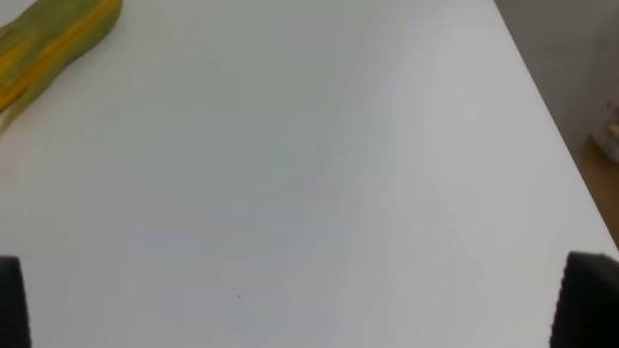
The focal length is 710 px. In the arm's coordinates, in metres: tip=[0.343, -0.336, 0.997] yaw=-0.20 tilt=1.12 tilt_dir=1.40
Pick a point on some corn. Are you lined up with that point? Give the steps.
Corn: pixel (19, 51)
Going straight down, the gripper lands: below the picture
Offset right in the picture ≈ -0.190 m
Offset up in the picture ≈ 0.308 m
Picture right, in the arm's axes = (cos(yaw), sin(yaw)) = (cos(-0.20), sin(-0.20)) = (0.980, -0.199)
Picture up, in the arm's axes = (-sin(yaw), cos(yaw)) = (0.199, 0.980)
Move = offset right × picture right + offset up × picture up = -0.190 × (0.980, -0.199) + 0.308 × (0.199, 0.980) = (-0.125, 0.340) m
Target = tip + move = (0.343, -0.336) + (-0.125, 0.340) = (0.218, 0.004) m
Distance to move = √((-0.125)² + 0.340²) = 0.362 m
Lined up (within 0.02 m)? 0.362 ≥ 0.02, so no
